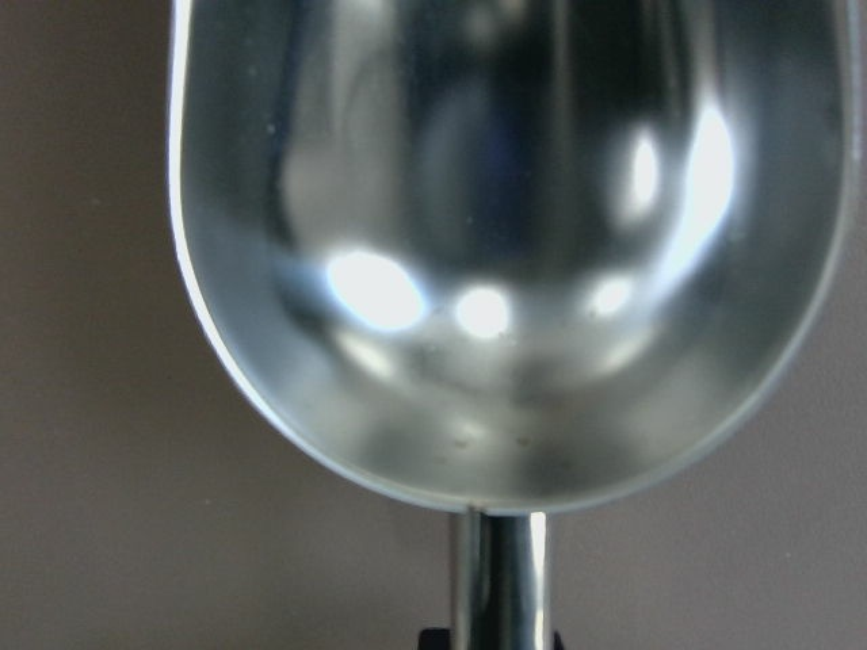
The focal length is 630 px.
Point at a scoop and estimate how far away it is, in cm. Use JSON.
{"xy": [510, 247], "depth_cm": 12.0}
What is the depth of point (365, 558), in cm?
17.2
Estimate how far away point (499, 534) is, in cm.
9.7
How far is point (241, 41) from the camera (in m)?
0.107
